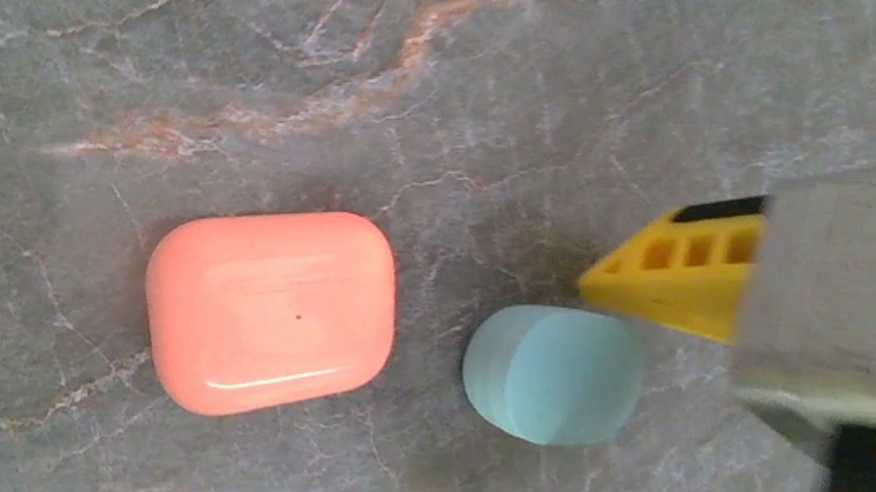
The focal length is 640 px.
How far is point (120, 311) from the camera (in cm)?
14.4
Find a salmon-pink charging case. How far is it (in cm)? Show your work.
Pixel: (271, 311)
Edge pixels: (150, 322), (395, 300)
Span in pixels = √((395 - 150)² + (322 - 300)²) = 246 px
Actual span ≈ 5.9 cm
Depth = focal length × actual span / span in pixels = 640 × 5.9 / 246 = 15.3 cm
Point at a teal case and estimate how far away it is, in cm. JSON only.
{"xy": [556, 376], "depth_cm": 18.3}
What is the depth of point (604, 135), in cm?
21.3
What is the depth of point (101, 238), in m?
0.140
